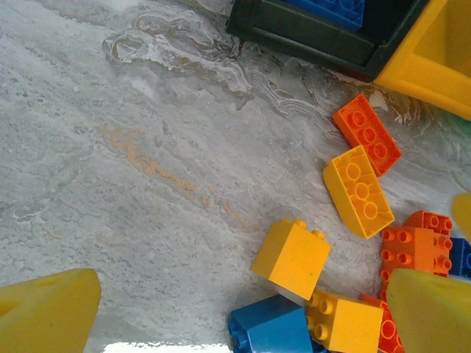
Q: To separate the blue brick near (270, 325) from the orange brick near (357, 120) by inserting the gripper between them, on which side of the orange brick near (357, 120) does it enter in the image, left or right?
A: left
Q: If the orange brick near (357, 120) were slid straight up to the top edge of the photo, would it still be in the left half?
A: no
